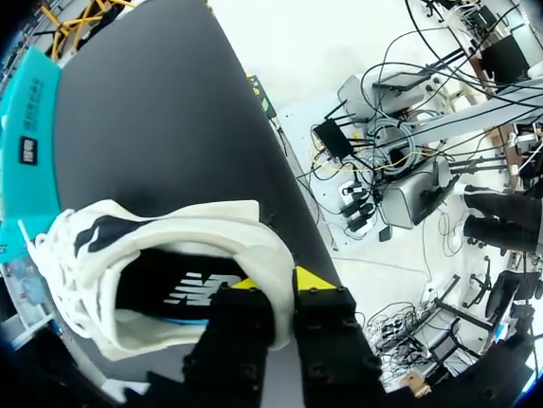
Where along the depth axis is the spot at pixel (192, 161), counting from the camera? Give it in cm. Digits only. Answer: 23.8
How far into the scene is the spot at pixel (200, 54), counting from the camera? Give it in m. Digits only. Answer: 0.229
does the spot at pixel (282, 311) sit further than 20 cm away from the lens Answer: no
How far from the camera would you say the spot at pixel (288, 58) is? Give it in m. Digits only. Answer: 0.995
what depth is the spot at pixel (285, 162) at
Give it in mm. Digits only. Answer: 250
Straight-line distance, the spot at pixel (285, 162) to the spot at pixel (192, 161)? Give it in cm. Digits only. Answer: 11.9
